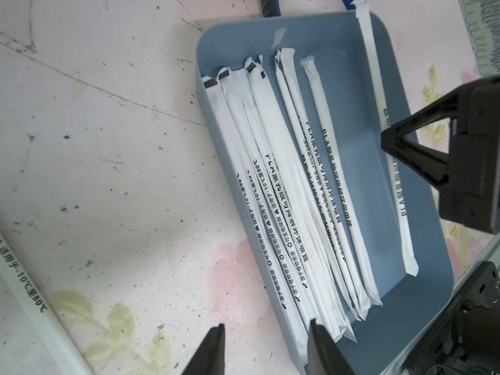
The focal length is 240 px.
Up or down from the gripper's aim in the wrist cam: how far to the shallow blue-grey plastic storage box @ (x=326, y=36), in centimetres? Up by 11.5cm.
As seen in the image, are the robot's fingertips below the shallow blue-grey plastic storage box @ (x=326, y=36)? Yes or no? Yes.
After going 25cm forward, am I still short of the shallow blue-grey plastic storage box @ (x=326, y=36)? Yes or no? No.
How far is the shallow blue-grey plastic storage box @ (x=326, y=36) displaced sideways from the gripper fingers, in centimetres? Right by 5.2cm.
